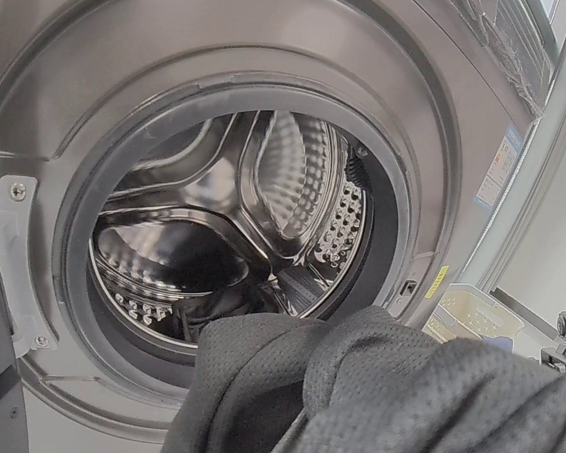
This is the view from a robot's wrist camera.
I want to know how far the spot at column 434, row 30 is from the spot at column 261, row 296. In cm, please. 43.8 centimeters.
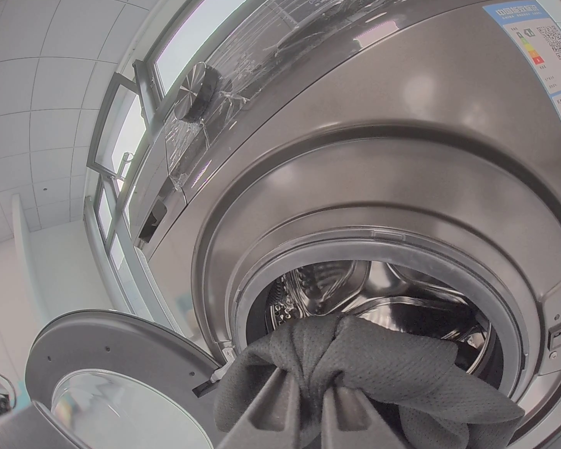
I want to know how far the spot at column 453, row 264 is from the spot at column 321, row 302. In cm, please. 43.8 centimeters.
